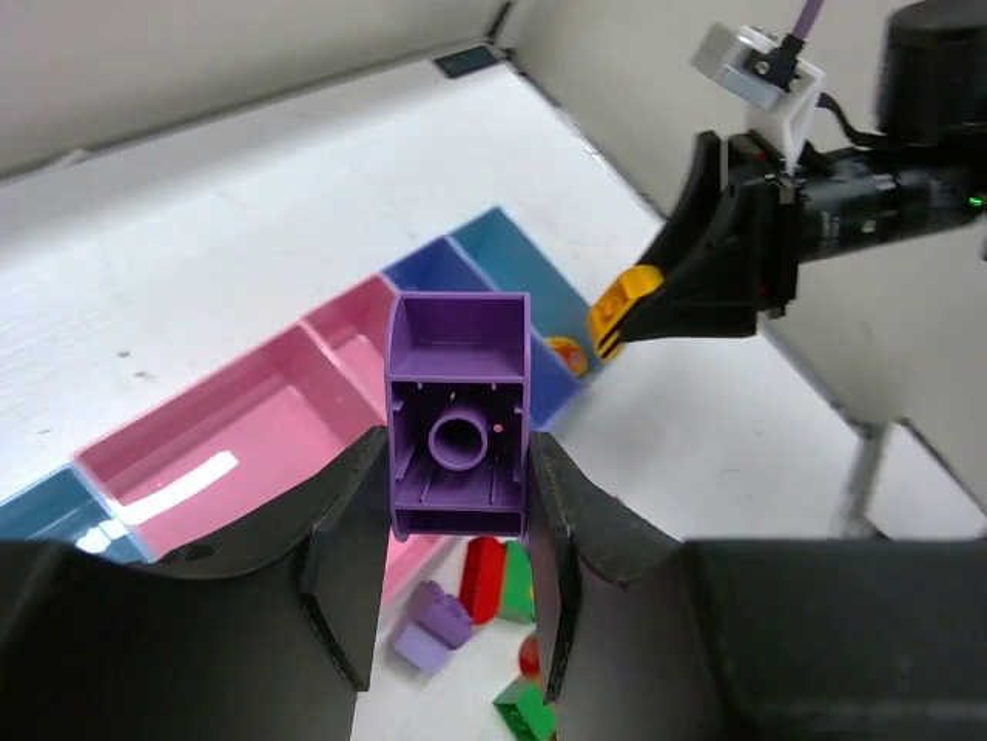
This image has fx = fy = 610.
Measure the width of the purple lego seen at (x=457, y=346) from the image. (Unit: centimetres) 3.2 centimetres.
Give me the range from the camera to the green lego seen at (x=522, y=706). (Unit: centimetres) 38.8 centimetres.
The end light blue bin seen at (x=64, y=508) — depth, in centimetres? 33.4 centimetres.
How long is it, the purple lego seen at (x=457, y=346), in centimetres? 5.7 centimetres.
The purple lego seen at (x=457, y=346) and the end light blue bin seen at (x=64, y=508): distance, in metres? 0.304 metres.
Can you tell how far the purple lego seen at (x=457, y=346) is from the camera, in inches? 5.8 inches.
